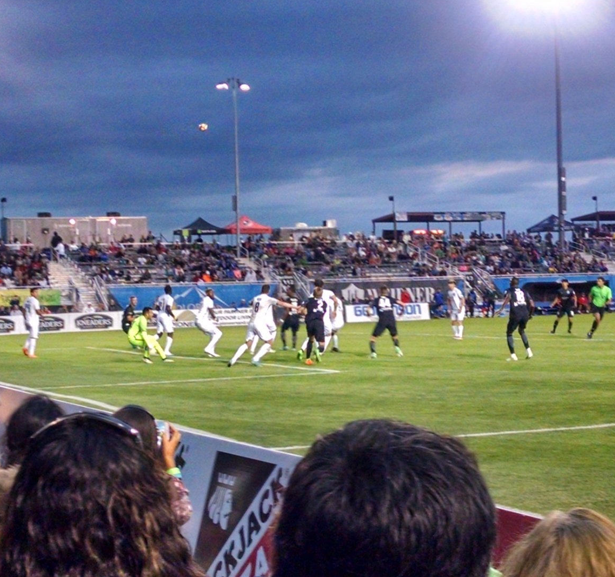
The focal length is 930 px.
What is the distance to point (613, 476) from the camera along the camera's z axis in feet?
30.9

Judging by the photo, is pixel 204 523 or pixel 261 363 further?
pixel 261 363

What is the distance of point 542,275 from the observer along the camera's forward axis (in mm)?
53196

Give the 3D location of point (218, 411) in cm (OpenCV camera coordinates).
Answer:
(-143, 198, 1498)

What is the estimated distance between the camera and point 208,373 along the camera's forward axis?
70.7ft

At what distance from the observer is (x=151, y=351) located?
28853 mm

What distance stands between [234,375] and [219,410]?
19.8 feet

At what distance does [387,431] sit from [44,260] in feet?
171

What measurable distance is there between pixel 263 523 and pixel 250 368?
16.8m

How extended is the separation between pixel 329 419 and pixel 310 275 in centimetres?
4014

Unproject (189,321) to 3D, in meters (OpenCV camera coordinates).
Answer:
(-5.79, 1.65, 45.92)

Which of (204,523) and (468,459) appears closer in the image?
(468,459)

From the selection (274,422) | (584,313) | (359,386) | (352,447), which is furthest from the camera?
(584,313)

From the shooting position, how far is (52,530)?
88.9 inches

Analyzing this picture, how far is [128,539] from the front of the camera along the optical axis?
231 cm

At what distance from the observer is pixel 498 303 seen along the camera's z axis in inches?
2015

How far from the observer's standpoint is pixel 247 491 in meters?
6.30

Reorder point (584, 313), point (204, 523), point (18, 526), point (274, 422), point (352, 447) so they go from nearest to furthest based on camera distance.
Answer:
point (352, 447)
point (18, 526)
point (204, 523)
point (274, 422)
point (584, 313)

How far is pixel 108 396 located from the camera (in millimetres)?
17444

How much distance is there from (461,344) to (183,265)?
28534 millimetres

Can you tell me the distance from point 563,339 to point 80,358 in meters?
15.3

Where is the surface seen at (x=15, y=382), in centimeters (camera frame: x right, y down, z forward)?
(-647, 208, 2064)

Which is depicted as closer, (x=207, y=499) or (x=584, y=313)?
(x=207, y=499)
